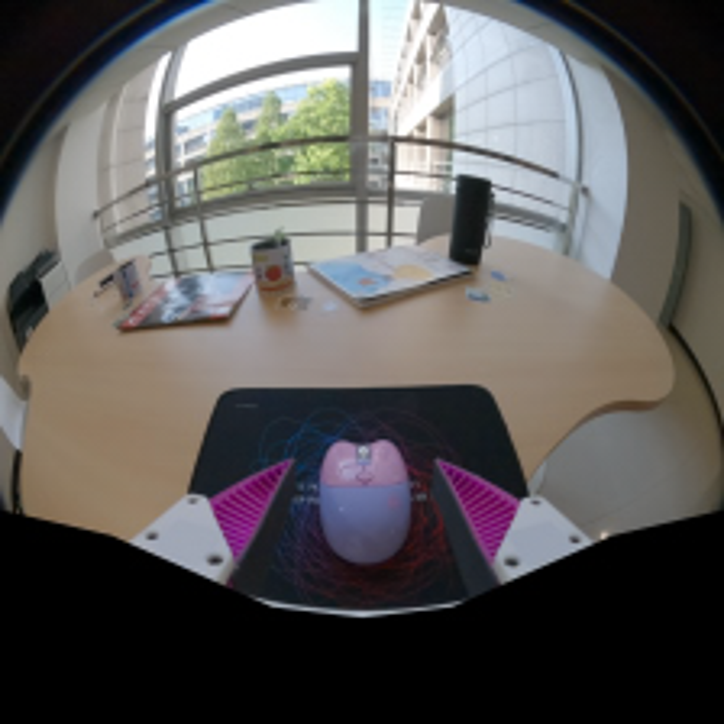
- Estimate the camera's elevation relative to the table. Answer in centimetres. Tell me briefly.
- The lens's height over the table is 22.0cm.
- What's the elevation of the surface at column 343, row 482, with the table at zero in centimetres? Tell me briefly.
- Relative to the table, the height of the surface at column 343, row 482 is 4.1cm.
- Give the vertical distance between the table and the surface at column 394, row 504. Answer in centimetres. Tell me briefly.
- Measured up from the table, the surface at column 394, row 504 is at 4.2cm.
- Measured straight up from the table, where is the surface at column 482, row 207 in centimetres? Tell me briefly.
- The surface at column 482, row 207 is 14.5cm above the table.
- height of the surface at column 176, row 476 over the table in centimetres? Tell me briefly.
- Relative to the table, the height of the surface at column 176, row 476 is 0.0cm.
